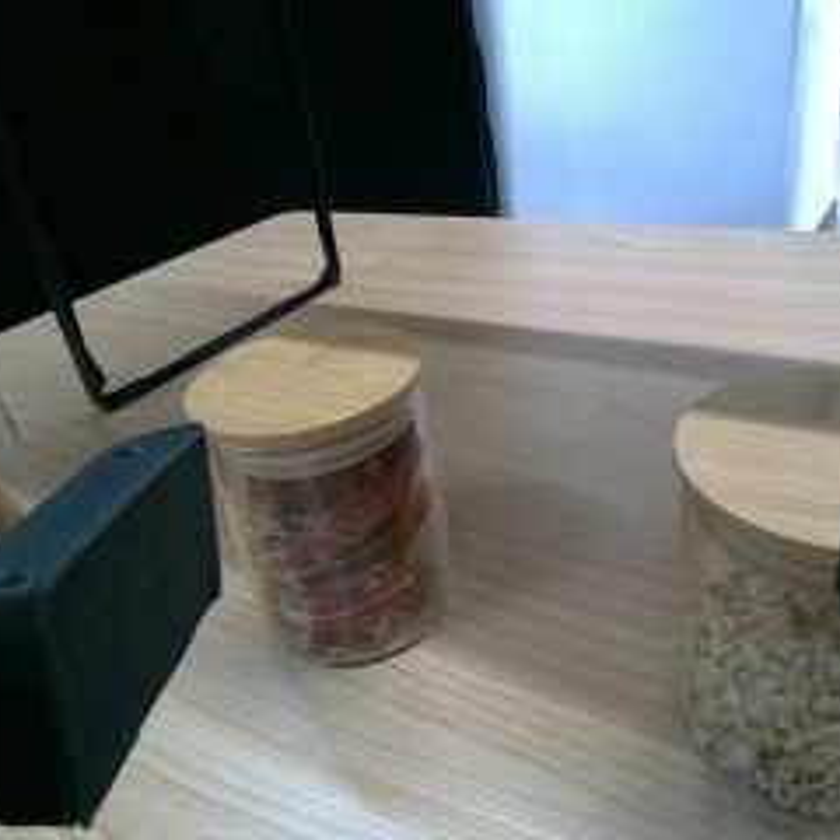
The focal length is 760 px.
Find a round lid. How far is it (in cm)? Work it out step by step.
Location: (306, 386)
Edges: (187, 413), (419, 363)
Span in the image = sqrt((419 - 187)^2 + (413 - 363)^2) = 237 px
Physical span ≈ 6.4 cm
Distance = focal length * physical span / span in the image = 760 * 6.4 / 237 = 20.5 cm
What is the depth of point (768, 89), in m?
1.622
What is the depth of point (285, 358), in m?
0.224
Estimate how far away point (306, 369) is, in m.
0.217
